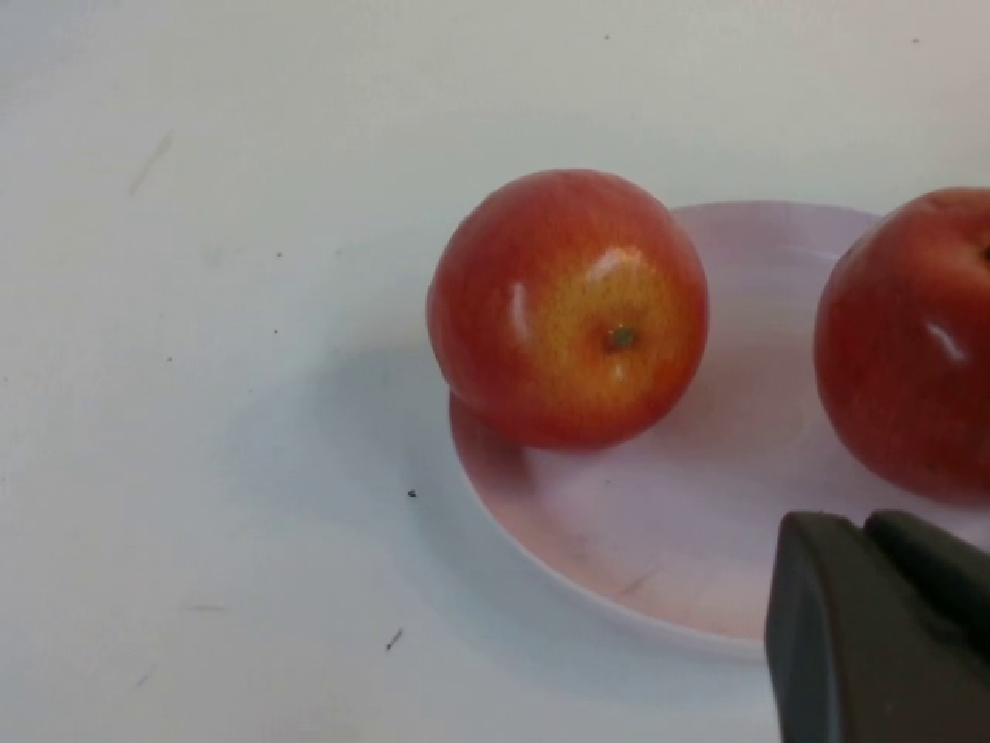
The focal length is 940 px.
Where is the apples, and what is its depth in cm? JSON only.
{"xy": [568, 310], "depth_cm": 22.4}
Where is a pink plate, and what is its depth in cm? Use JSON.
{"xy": [681, 528], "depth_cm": 26.7}
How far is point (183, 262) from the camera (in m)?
0.405
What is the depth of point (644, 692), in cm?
23.5
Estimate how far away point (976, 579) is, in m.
0.093
